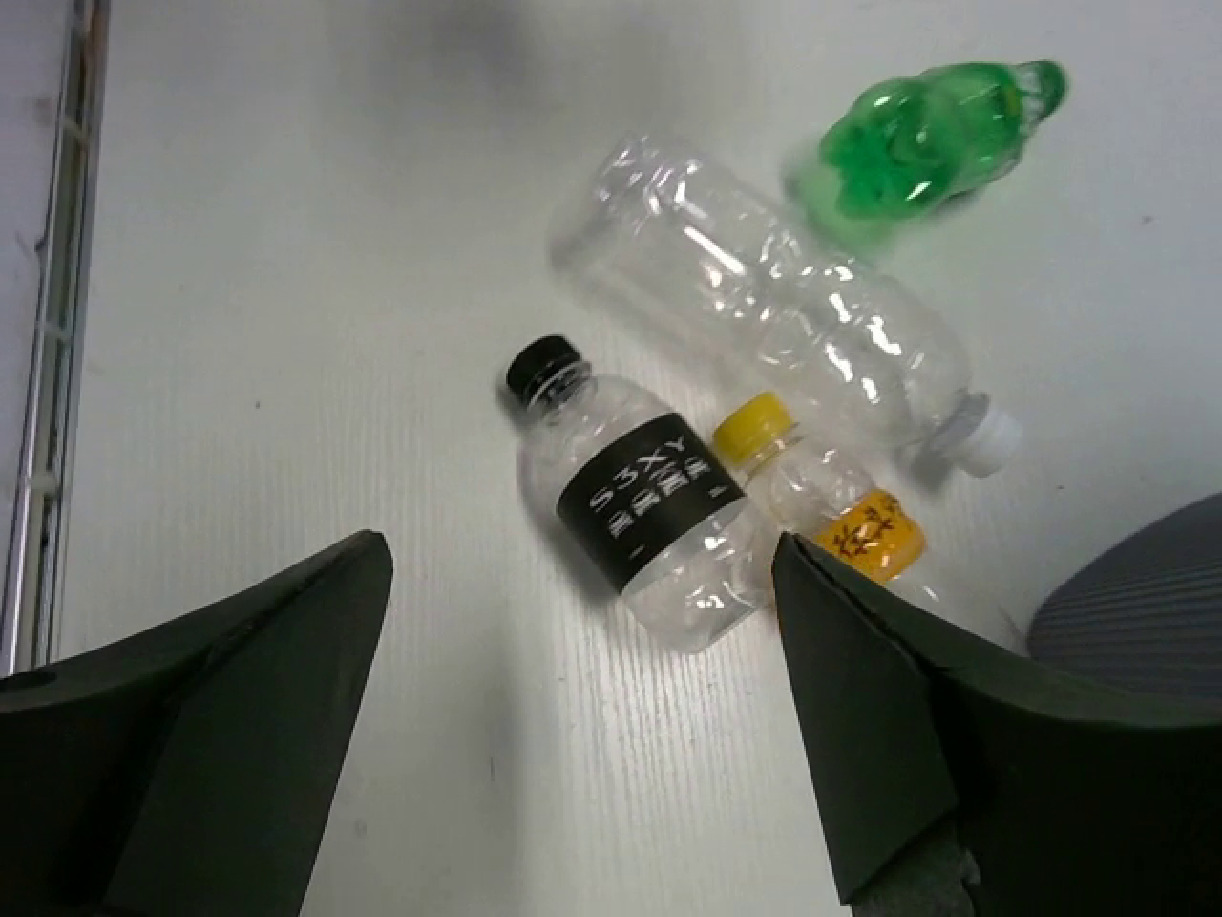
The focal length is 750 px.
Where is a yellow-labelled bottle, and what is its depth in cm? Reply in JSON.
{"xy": [804, 482], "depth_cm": 30.9}
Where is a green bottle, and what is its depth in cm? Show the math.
Position in the image: (936, 134)
Endpoints: (795, 198), (1065, 71)
Apparent size = √((1065 − 795)² + (198 − 71)²) = 298 px
Real size ≈ 13.8 cm
Depth = focal length × real size / apparent size = 750 × 13.8 / 298 = 34.7 cm
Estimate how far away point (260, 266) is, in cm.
32.0
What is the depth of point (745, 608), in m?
0.265
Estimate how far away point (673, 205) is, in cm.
31.2
